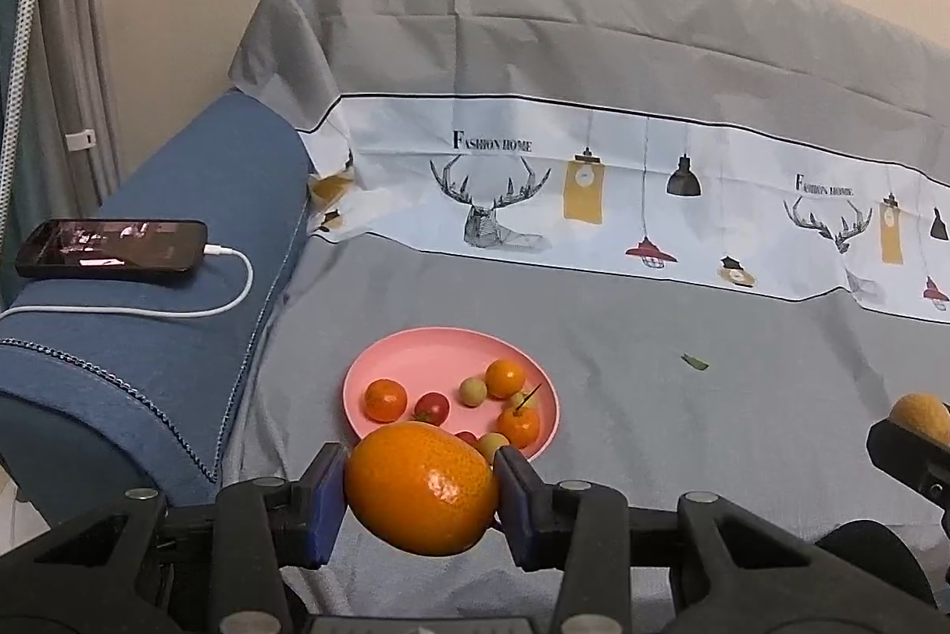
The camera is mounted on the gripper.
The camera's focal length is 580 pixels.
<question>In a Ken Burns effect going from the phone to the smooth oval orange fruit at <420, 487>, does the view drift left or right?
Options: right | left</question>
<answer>right</answer>
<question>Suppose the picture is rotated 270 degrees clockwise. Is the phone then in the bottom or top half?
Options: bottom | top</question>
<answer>bottom</answer>
